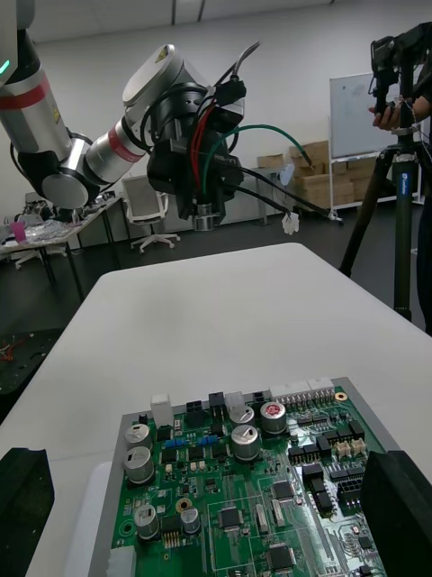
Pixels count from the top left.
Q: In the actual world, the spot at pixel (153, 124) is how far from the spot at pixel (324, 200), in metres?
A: 4.72 m
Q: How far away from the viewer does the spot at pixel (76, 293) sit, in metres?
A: 3.49 m
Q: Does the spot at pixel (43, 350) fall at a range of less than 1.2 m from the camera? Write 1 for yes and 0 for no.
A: 0
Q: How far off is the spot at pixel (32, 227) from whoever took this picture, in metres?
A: 2.95 m
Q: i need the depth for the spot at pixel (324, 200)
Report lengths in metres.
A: 4.80 m
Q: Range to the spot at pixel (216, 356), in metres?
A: 0.64 m
